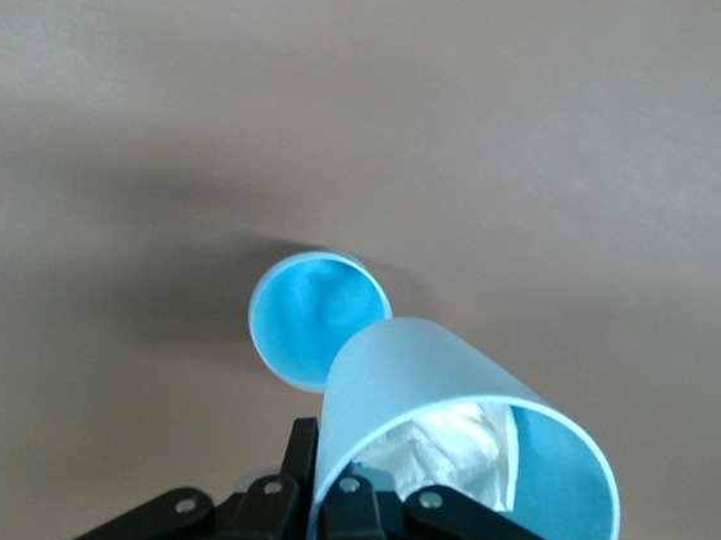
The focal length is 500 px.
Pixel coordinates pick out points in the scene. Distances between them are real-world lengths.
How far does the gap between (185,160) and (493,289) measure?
0.747 feet

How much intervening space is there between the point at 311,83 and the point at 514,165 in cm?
14.3

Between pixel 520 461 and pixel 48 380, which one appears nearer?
pixel 520 461

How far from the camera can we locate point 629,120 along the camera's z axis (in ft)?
1.039

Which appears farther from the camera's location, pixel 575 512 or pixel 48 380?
pixel 48 380

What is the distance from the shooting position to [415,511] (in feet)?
0.352

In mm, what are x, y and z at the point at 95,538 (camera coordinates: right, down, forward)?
(-53, 54, 98)

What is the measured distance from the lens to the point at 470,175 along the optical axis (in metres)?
0.327

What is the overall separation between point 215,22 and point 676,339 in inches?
14.83

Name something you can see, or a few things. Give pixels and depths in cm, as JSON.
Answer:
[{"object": "standing cup", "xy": [320, 319], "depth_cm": 34.1}]

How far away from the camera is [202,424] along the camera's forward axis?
36.8 cm

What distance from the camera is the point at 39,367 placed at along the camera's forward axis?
0.365 metres

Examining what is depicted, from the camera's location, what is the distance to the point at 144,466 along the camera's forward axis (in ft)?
1.236

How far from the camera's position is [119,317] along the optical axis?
13.98 inches

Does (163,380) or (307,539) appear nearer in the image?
(307,539)

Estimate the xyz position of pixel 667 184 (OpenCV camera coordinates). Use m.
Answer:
(0.202, -0.056, 0.324)

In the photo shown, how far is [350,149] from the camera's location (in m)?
0.326

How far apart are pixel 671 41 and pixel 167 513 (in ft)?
1.203
